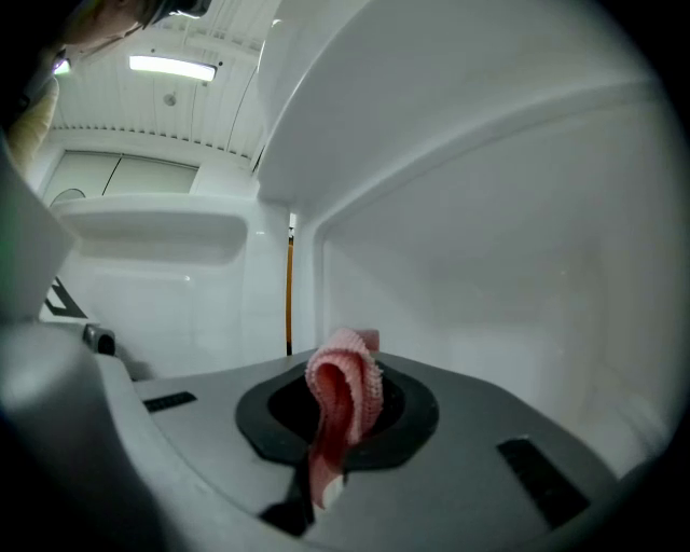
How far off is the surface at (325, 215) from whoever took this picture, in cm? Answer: 10.4 centimetres
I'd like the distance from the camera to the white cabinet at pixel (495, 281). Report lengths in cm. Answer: 13.8 centimetres
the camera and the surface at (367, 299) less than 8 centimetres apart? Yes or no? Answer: No
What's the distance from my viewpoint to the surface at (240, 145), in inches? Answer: 84.8 inches
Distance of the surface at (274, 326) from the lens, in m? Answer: 0.112 metres
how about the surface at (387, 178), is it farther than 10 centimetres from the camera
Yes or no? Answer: No
